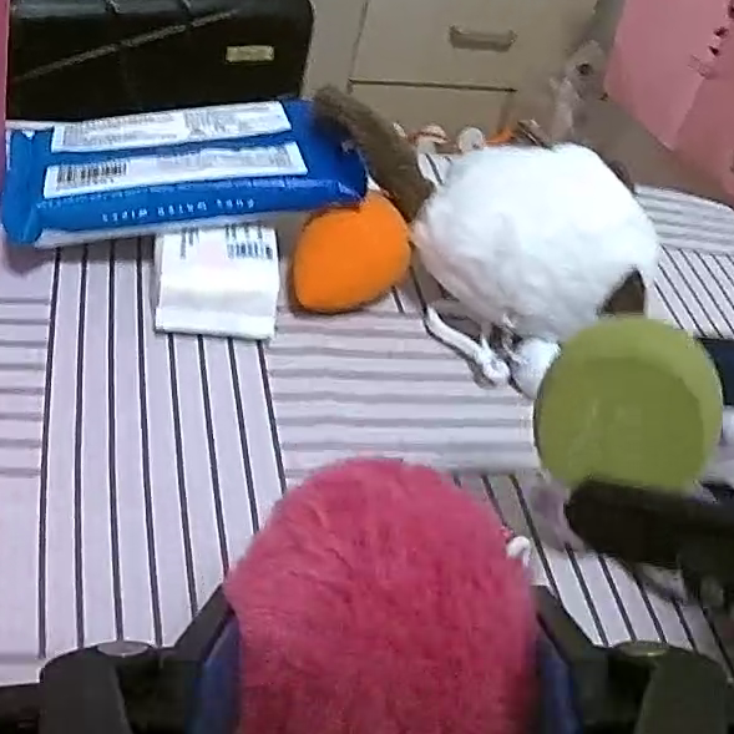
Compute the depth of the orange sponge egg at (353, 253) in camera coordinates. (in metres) The depth is 0.312 metres.
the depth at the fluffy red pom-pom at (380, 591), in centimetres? It's roughly 13.4 centimetres from the lens.
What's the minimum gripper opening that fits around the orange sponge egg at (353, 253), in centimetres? Best guess: 4.3 centimetres.
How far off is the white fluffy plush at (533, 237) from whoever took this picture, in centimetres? It's 29.4 centimetres away.
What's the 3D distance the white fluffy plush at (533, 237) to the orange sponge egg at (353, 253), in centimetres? roughly 6.1 centimetres
